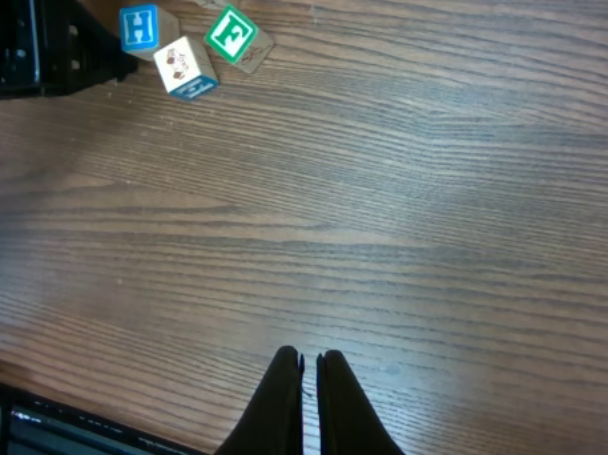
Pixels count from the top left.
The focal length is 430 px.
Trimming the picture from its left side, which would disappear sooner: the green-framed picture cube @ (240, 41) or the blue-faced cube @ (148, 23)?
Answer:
the blue-faced cube
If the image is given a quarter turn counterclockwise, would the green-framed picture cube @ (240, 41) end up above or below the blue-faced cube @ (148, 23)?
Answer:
above
